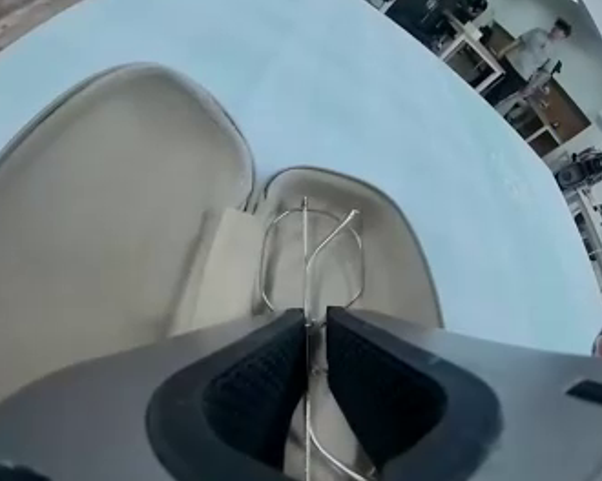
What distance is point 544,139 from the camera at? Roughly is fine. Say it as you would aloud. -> Four hundred one centimetres.
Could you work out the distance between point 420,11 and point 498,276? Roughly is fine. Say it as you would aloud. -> Three hundred fifteen centimetres.
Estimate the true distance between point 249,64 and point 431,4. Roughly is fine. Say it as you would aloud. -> Three hundred fifty-seven centimetres.
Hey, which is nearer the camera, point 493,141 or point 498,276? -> Point 498,276.
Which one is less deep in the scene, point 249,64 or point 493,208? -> Point 249,64.
